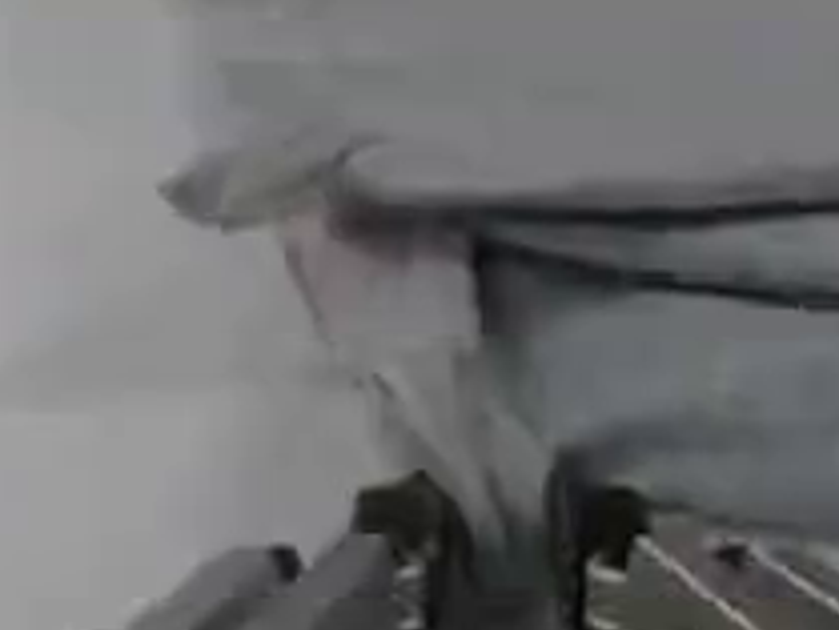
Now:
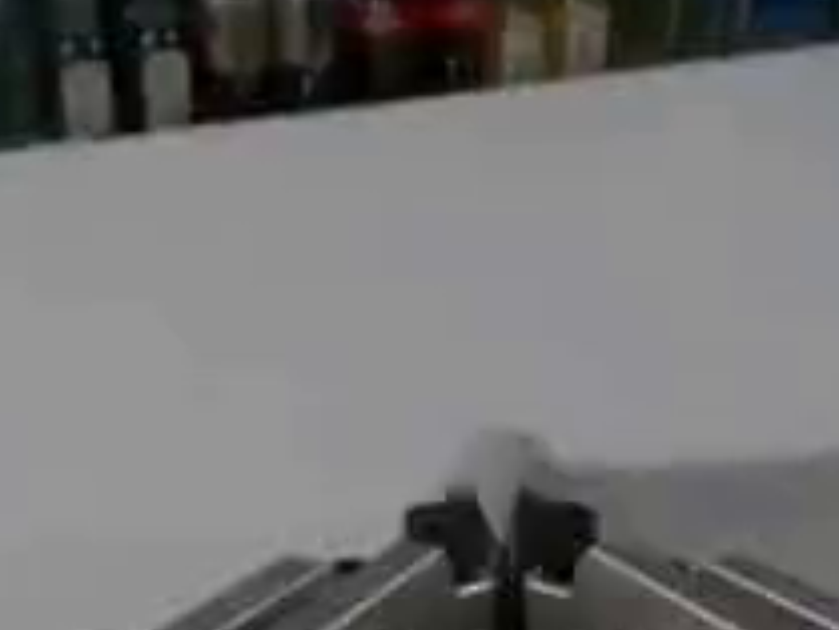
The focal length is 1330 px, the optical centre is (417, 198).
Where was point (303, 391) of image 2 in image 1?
[319, 89]
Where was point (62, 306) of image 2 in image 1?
[128, 13]
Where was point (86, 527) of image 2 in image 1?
[99, 153]
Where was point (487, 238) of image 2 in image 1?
[528, 7]
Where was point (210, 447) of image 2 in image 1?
[225, 115]
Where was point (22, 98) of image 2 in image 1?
out of view
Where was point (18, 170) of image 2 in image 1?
out of view
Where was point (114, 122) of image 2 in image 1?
hidden
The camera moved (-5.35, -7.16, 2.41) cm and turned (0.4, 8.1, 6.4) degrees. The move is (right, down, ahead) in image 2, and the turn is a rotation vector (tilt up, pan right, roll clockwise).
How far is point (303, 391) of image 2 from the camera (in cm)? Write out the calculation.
Match in image 1: (319, 89)
Lens distortion: small
Without the rotation = (319, 89) rotated by (-0.4, -8.1, -6.4) degrees = (116, 119)
Shift in y = 119 − 391 = -272 px
Pixels from centre = 119 − 198 = -79 px
Depth = (focal length × move down − pixels from centre × move ahead) / shift = (1330 × (-7.16) − (-79) × 2.41) / (-272) = (-9522.8 − (-190.39)) / (-272) = -9332.41 / (-272) = 34.3 cm
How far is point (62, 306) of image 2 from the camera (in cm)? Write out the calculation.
Match in image 1: (128, 13)
Lens distortion: small
Without the rotation = (128, 13) rotated by (-0.4, -8.1, -6.4) degrees = (-95, 60)
Shift in y = 60 − 306 = -246 px
Pixels from centre = 60 − 198 = -138 px
Depth = (focal length × move down − pixels from centre × move ahead) / shift = (1330 × (-7.16) − (-138) × 2.41) / (-246) = (-9522.8 − (-332.58)) / (-246) = -9190.22 / (-246) = 37.4 cm
